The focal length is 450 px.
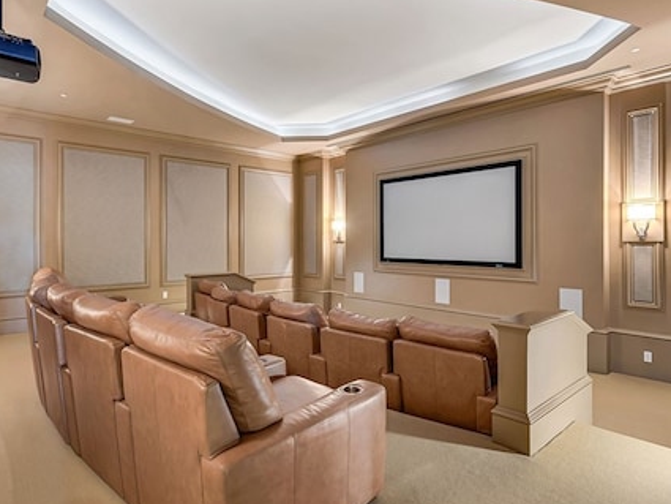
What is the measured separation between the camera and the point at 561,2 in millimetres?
3162

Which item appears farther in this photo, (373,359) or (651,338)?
(651,338)

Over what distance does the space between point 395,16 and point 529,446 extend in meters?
3.53

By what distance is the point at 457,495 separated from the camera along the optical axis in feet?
7.10

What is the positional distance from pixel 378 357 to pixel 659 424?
2.15m

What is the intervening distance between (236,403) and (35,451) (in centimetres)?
193

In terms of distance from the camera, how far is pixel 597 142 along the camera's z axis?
476 cm

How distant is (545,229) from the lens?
513 cm

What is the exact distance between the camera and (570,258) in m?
4.92

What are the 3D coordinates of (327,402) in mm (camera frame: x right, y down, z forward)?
(-35, 642, 1888)

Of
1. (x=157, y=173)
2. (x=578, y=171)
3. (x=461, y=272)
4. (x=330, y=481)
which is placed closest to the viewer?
(x=330, y=481)

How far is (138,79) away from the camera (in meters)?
4.72

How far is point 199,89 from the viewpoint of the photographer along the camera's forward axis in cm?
589

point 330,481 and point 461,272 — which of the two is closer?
point 330,481

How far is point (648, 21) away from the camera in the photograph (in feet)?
11.3

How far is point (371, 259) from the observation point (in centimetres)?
713

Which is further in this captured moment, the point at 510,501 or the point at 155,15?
the point at 155,15

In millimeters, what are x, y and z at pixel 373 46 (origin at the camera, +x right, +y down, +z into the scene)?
(368, -2012, 4637)

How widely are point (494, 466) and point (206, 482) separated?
1677 millimetres

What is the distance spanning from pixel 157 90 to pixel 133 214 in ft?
7.84

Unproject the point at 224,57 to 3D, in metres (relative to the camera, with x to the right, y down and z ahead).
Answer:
(-1.16, -2.02, 4.87)

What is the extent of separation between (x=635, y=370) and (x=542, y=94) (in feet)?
9.92

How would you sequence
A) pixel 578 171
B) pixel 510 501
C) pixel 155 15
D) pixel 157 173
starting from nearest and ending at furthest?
1. pixel 510 501
2. pixel 155 15
3. pixel 578 171
4. pixel 157 173
